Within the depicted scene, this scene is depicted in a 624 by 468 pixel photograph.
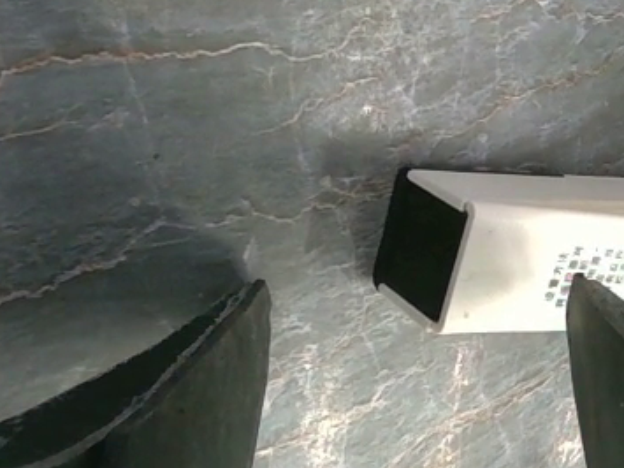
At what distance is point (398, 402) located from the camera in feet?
0.627

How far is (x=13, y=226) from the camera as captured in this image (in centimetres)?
12.6

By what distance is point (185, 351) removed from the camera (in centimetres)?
11.1

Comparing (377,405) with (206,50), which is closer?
(206,50)

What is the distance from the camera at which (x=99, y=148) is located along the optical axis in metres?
0.127

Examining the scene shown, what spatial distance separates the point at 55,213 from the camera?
128mm

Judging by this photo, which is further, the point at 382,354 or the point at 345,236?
the point at 382,354

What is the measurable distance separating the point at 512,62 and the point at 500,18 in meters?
0.011

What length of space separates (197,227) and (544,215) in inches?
2.68

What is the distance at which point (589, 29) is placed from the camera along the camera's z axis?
17.4cm

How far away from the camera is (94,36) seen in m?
0.120

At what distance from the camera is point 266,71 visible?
5.36 inches

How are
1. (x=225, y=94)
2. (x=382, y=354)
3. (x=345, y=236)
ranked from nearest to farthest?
(x=225, y=94)
(x=345, y=236)
(x=382, y=354)

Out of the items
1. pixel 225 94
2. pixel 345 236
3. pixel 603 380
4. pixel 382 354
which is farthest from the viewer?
pixel 382 354

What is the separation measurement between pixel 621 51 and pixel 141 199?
0.125 metres

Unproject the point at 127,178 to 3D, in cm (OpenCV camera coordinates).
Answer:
(-3.0, -0.9, 13.2)

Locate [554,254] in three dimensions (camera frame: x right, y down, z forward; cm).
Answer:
(5.1, 0.4, 15.5)

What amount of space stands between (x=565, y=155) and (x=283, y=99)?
85 millimetres

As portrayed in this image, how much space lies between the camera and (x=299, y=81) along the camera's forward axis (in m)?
0.140

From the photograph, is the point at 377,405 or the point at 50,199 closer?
the point at 50,199

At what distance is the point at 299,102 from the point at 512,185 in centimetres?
5.2

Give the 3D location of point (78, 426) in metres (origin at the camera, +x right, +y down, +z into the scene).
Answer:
(-0.024, 0.020, 0.086)
